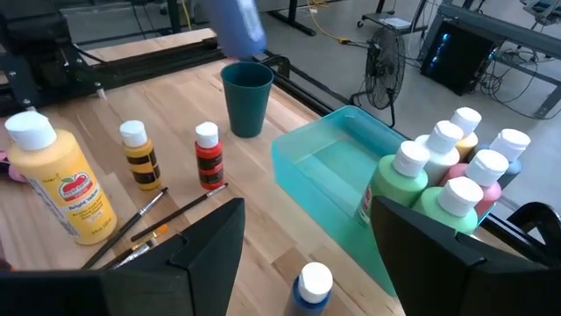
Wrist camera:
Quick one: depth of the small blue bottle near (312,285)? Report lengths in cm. 22.6cm.
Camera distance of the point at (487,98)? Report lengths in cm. 257.4cm.
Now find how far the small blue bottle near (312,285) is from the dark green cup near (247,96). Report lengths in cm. 29.0cm.
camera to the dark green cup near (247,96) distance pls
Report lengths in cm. 42.7cm.
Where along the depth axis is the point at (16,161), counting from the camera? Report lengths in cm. 23.6cm.
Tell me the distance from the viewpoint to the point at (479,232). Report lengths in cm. 40.7cm.
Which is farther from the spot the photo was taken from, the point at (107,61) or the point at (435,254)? The point at (107,61).
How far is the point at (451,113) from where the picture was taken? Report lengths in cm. 231.4cm.
